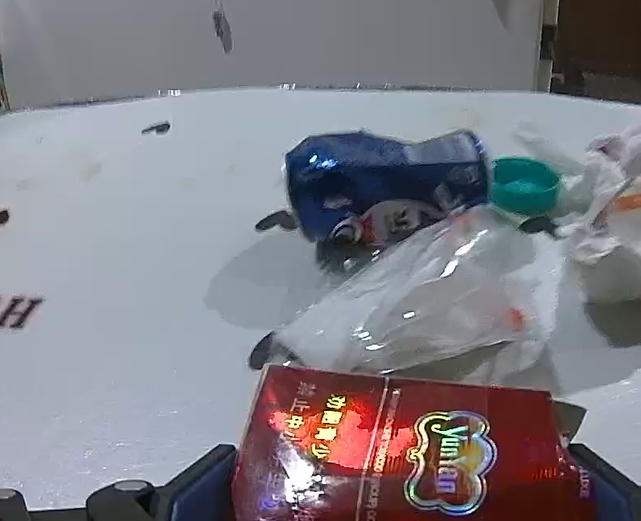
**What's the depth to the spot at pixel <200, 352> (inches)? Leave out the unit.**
11.0

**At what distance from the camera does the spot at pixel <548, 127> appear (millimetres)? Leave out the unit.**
468

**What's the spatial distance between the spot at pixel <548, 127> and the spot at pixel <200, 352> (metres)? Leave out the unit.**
0.345

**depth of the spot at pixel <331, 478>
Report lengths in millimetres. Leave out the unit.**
123

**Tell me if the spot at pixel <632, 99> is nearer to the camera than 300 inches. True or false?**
True.

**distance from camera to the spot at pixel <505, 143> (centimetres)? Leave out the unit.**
44.5

